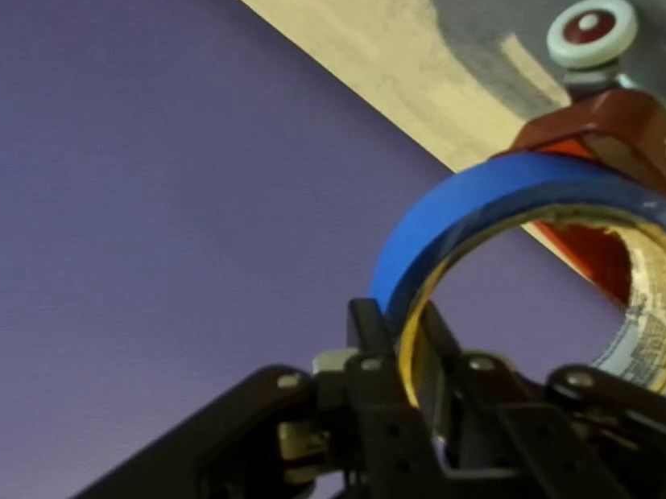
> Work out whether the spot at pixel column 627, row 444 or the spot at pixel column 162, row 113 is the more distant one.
I think the spot at pixel column 162, row 113.
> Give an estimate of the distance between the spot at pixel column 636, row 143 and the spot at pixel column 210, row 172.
Approximately 25.7 centimetres.
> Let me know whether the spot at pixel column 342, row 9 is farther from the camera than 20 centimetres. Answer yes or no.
Yes
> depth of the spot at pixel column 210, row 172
The spot at pixel column 210, row 172 sits about 35.3 centimetres away.
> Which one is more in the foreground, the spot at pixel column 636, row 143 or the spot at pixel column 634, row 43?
That's the spot at pixel column 636, row 143.
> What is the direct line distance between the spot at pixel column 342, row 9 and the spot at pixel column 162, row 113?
Estimated: 13.6 centimetres.
